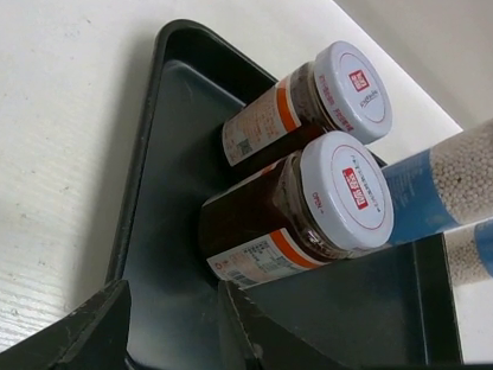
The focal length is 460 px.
fingertip distance (the tray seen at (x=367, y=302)) - 27.5 cm
forward end effector travel left to the bottle seen at (x=315, y=208) - 6.2 cm
fingertip-to-bottle seen at (x=315, y=208) lateral offset - 6.3 cm to the right
